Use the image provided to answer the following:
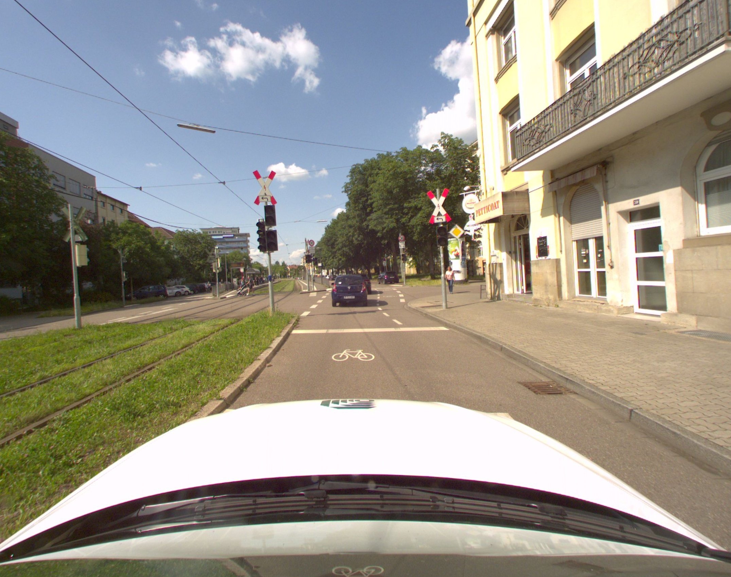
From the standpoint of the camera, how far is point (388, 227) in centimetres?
3145

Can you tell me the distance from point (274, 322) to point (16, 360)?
18.3 feet

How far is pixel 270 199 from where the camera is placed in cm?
1156

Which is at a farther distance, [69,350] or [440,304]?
[440,304]

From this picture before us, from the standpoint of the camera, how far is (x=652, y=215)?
7856 mm

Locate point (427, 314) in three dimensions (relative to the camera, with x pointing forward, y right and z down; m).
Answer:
(12.03, 2.16, 0.89)

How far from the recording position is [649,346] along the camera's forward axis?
18.4ft

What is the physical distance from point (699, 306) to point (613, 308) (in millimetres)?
1904

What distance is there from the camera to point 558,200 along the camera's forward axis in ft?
33.3

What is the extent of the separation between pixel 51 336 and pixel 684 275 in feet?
53.0

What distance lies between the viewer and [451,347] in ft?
22.2

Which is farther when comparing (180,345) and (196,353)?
(180,345)

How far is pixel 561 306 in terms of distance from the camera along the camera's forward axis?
10.1 metres

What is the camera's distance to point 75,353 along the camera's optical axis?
21.8 feet

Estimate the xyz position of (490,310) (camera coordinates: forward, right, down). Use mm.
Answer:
(10901, 3968, 670)

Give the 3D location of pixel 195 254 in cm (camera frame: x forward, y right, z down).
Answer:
(6671, -3618, -711)

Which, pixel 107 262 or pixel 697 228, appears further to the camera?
pixel 107 262

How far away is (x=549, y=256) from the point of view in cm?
1058

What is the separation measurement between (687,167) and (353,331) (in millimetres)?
7718

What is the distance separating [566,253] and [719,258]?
3952 mm

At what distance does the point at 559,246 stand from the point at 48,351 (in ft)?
45.5

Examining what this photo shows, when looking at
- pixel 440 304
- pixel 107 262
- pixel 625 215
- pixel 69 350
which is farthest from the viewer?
pixel 107 262

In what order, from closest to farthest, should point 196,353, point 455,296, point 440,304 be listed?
point 196,353 < point 440,304 < point 455,296
